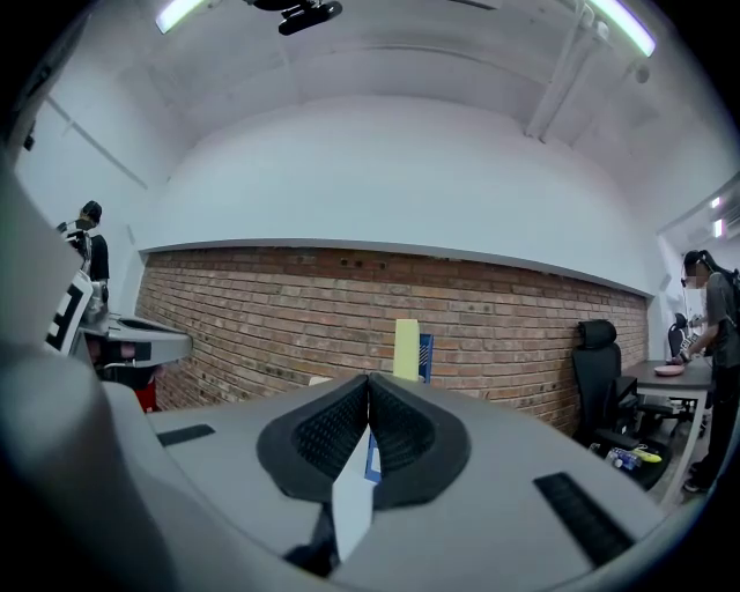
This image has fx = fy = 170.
Query: What's the range from the camera to the point at (406,347)?
Result: 288 mm
Query: How far does the camera sit from the surface at (231,165)?
Result: 963 mm
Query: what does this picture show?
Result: it's a fisheye view past a gripper's black-padded fingers toward a brick and white wall, with a person off to each side and office chairs on the right.
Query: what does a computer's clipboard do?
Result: it temporarily holds whatever you copy or cut so you can paste it somewhere else.
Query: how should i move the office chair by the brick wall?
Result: clear off the items resting on its seat first, then hold it by the backrest and roll it slowly.
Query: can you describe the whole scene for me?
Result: a gripper with dark textured fingers fills the lower middle of a wide fisheye view, with a pale yellow upright item and a blue one just beyond it. behind that is a wall that's brick below and white above, under bright ceiling lights. someone in dark clothes stands by a table on the right, and another person in a dark cap is on the left near some grey equipment.
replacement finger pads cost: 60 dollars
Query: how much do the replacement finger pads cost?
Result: they cost 60 dollars.
